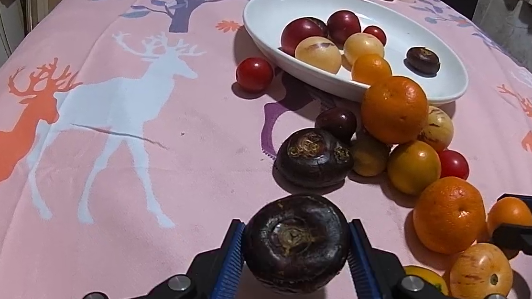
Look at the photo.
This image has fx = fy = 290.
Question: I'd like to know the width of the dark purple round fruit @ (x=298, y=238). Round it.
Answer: 4 cm.

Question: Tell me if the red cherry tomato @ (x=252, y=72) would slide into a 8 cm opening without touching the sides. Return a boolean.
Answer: True

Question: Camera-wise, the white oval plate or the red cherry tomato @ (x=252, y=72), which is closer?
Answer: The red cherry tomato.

